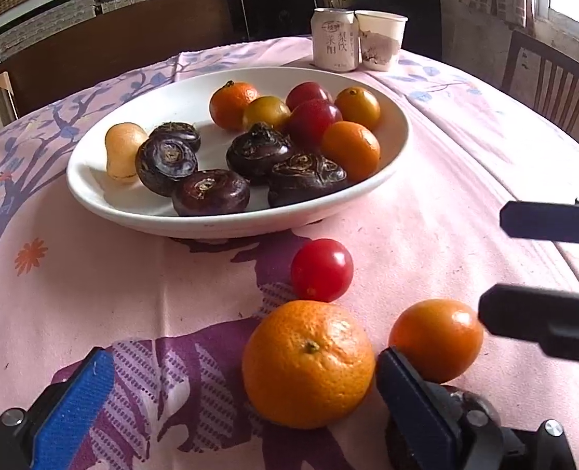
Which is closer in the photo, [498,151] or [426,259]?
[426,259]

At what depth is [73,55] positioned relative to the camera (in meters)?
0.78

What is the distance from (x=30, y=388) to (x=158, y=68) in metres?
0.48

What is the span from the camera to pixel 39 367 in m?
0.12

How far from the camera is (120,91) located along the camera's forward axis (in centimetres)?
39.5

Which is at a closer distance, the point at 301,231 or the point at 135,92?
the point at 301,231

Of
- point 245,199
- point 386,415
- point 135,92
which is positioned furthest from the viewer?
point 135,92

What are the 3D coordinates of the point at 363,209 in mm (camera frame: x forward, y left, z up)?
(197, -46, 16)

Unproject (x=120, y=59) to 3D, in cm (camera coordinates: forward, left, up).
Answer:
(87.1, 55.0, 62.5)

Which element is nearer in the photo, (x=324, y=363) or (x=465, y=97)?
(x=324, y=363)

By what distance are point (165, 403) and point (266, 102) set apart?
0.655ft

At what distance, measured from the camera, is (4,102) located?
68.1 centimetres

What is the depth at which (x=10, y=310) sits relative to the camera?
0.457 ft

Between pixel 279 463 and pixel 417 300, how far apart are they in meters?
0.10

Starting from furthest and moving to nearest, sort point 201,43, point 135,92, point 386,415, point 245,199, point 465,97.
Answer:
1. point 201,43
2. point 135,92
3. point 465,97
4. point 245,199
5. point 386,415

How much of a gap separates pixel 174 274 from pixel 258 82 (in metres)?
0.24

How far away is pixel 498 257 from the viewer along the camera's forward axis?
0.543 feet

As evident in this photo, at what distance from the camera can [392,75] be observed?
386mm

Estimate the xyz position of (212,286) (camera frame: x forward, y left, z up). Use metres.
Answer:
(0.156, 0.039, -0.026)

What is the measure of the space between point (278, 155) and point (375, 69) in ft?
1.04

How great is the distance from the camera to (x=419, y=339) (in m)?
0.10

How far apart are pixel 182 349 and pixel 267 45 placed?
0.56 meters

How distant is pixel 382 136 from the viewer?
0.22 metres
